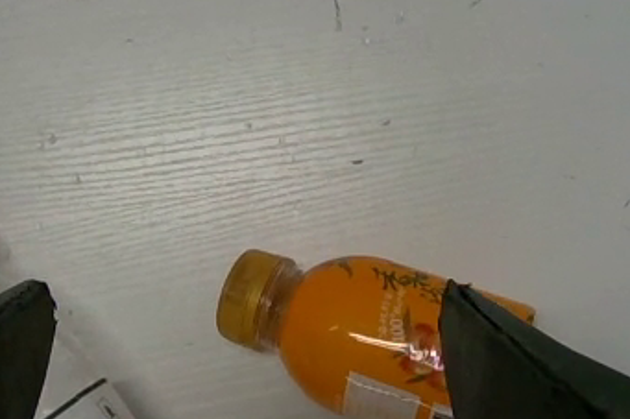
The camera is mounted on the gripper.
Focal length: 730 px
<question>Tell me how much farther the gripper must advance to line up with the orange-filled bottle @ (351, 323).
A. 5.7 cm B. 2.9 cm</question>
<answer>A</answer>
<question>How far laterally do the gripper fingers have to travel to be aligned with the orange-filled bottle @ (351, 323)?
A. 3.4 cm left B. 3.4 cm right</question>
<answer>B</answer>
